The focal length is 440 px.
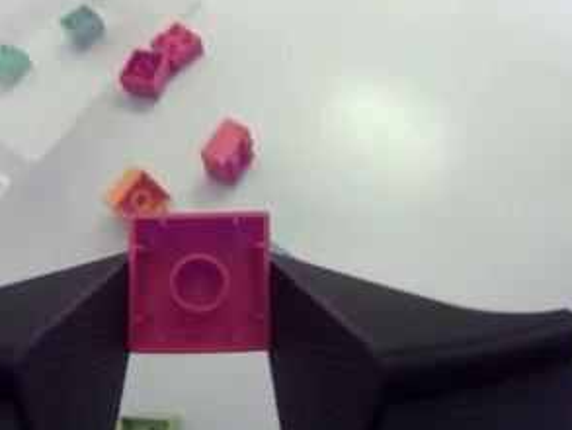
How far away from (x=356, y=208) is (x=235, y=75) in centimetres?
14.6

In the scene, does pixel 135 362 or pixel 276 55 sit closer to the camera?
pixel 135 362

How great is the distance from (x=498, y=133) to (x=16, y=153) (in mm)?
394

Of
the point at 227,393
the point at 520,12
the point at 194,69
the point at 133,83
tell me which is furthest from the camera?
the point at 520,12

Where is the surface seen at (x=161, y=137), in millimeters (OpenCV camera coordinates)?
(-94, -58, 320)

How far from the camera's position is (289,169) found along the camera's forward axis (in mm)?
311

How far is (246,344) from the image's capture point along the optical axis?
9.9cm

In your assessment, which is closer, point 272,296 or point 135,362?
point 272,296

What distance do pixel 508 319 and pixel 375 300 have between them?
0.88 inches

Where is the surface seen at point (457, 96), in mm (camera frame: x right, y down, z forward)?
(144, -90, 337)

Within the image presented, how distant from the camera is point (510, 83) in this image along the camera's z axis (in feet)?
1.127

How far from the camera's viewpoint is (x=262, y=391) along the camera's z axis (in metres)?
0.255

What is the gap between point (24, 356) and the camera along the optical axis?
0.134 ft

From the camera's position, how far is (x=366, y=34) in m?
0.361

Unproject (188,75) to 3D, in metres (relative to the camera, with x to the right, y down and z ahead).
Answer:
(-0.079, -0.114, 0.343)

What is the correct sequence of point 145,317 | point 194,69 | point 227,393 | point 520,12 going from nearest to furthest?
point 145,317 < point 227,393 < point 194,69 < point 520,12

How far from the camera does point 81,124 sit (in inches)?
12.77

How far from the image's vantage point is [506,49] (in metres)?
0.358

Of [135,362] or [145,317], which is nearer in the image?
[145,317]

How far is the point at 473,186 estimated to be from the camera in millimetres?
307

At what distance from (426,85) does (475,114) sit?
47mm

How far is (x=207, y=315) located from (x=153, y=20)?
1.025 ft

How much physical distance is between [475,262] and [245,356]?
163 mm
